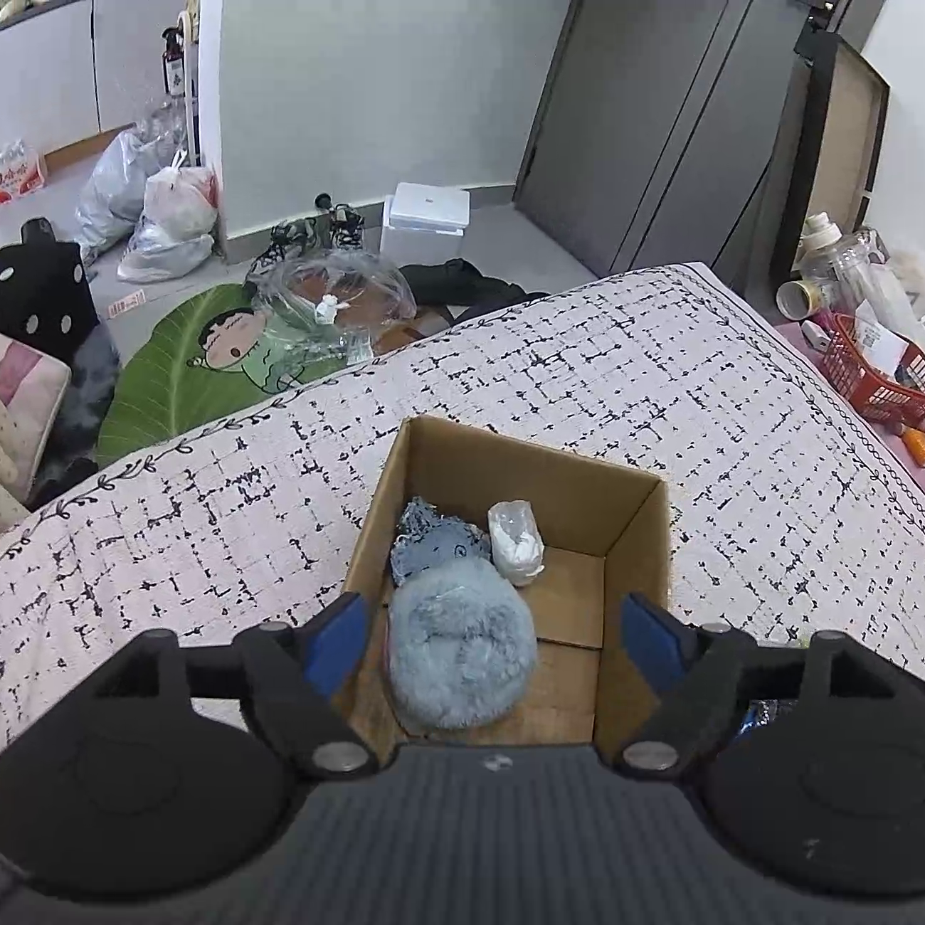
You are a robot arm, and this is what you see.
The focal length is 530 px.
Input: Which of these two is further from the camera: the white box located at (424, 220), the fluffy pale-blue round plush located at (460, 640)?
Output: The white box
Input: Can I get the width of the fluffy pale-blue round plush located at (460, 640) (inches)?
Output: ~2.8 inches
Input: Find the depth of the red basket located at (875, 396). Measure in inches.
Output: ~20.3 inches
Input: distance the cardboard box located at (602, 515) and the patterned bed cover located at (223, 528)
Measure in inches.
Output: ~9.4 inches
